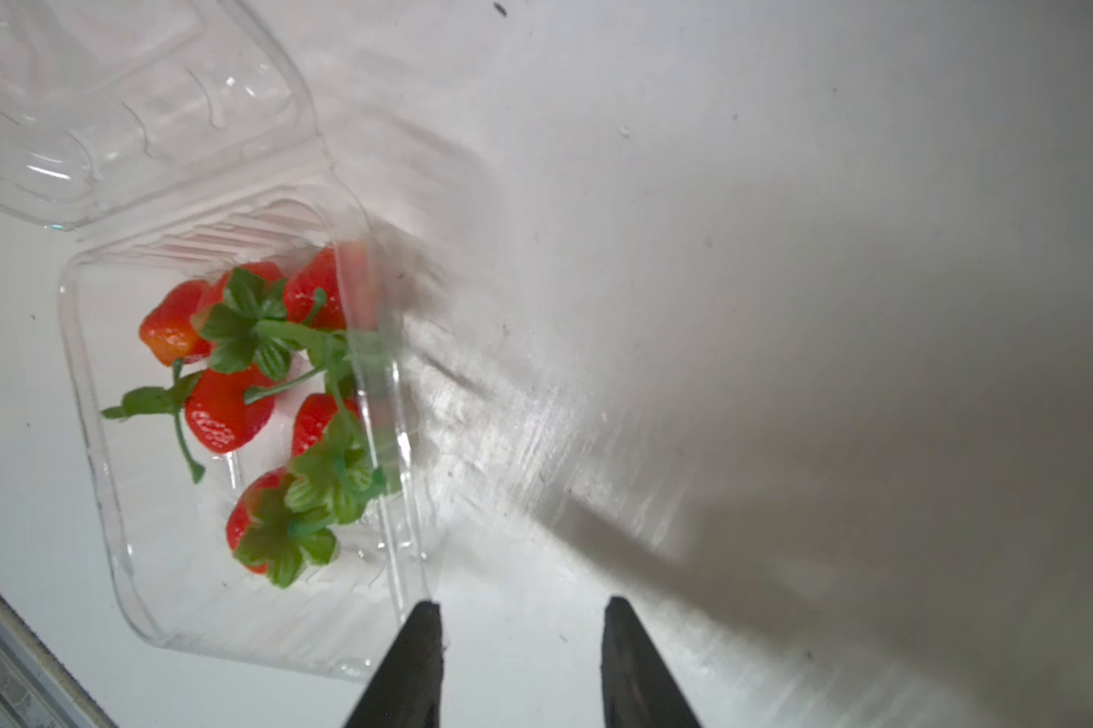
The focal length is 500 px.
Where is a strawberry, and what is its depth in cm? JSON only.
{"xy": [172, 339], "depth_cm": 14.0}
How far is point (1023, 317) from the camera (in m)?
0.08
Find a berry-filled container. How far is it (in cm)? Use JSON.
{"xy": [49, 52], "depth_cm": 15.7}
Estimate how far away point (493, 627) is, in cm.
12.9
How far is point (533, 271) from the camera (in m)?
0.11
